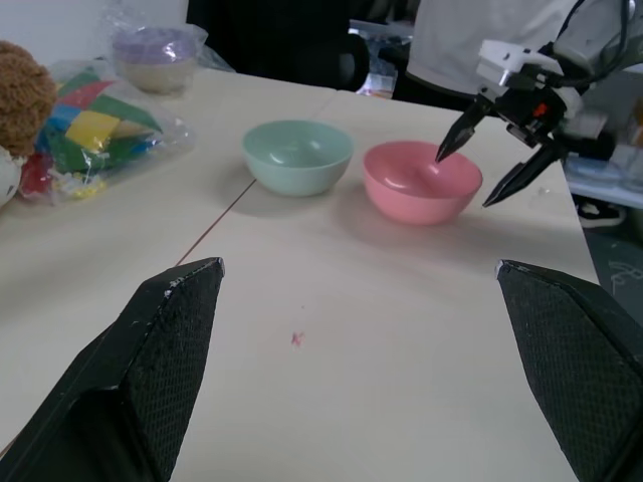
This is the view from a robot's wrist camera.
depth of the surface at (567, 201) relative to the surface at (134, 314), how much more
A) 405 millimeters
B) 127 millimeters
C) 227 millimeters
D) 725 millimeters
Answer:
A
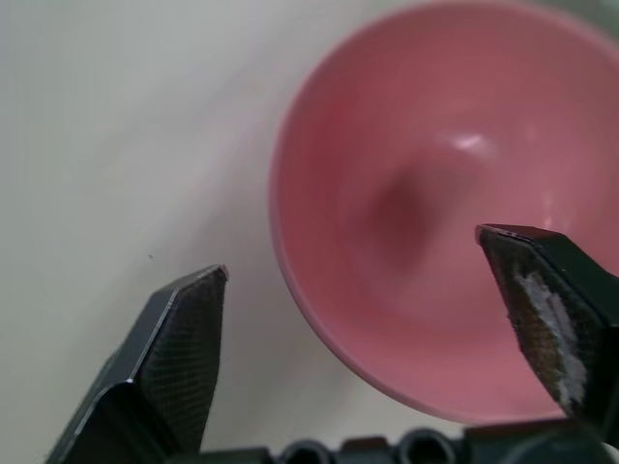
depth of the surface at (238, 96) relative to the surface at (576, 326), how much more
A) 112 millimeters
B) 75 millimeters
C) 51 millimeters
D) 166 millimeters
Answer:
A
